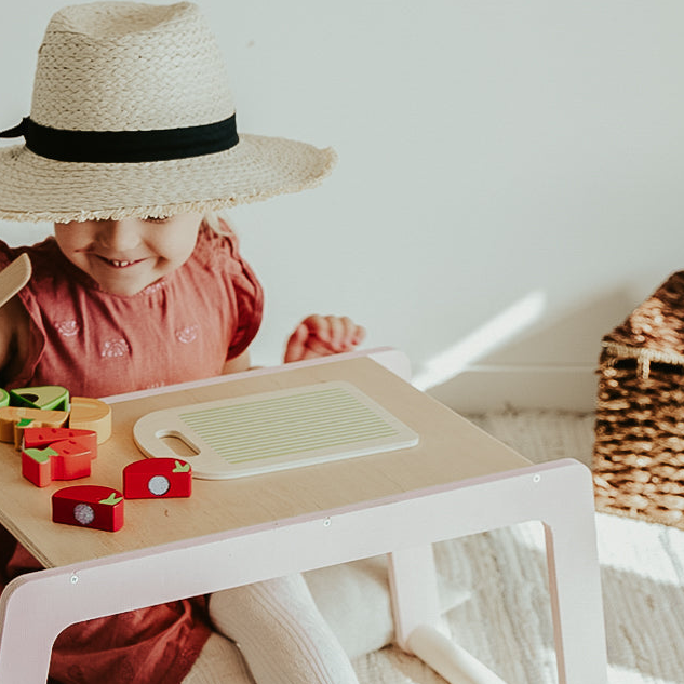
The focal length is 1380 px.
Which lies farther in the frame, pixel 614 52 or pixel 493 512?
pixel 614 52

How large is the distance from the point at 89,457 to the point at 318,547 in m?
0.20

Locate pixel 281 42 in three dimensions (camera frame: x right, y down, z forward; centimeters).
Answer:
(-8, -41, 191)

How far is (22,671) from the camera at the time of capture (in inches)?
37.4

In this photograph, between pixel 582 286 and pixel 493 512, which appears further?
pixel 582 286

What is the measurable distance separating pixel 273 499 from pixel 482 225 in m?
1.07

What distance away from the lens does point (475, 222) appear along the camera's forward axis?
2042mm

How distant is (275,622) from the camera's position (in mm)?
1189

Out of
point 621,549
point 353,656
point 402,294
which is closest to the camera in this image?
point 353,656

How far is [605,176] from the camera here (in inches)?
80.4

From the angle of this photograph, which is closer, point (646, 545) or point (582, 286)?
point (646, 545)

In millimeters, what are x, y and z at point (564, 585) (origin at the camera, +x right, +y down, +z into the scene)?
(190, 208, 1187)

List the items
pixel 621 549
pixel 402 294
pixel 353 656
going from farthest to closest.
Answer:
pixel 402 294 > pixel 621 549 > pixel 353 656

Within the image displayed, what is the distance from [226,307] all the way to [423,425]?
0.98 ft

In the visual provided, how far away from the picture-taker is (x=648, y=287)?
2.11 metres

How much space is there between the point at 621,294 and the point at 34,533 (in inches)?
51.3

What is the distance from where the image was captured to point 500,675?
148 cm

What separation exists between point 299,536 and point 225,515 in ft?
0.19

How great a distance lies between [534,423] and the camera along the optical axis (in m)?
2.12

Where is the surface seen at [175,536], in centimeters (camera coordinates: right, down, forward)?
(-12, 14, 100)

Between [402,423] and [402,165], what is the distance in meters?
0.87

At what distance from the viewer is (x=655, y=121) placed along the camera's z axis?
6.64 ft

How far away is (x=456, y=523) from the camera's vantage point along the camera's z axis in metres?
1.09
